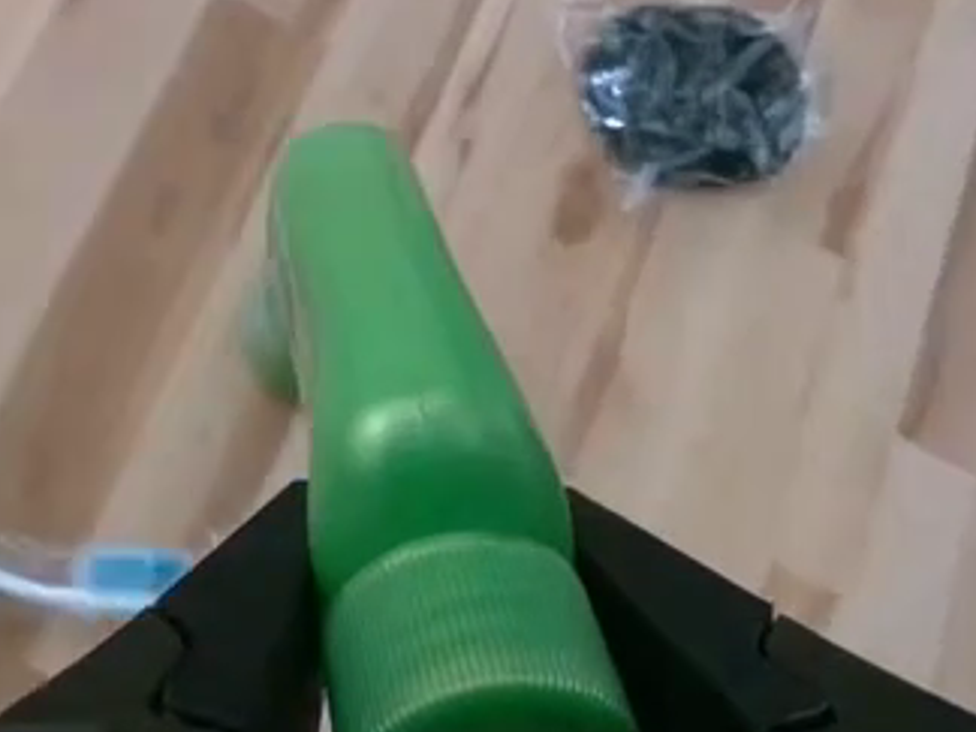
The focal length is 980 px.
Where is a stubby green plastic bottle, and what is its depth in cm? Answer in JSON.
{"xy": [480, 715], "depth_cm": 6.6}
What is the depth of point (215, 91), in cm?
33.5
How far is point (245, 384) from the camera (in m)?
0.321
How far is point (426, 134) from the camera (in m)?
0.352
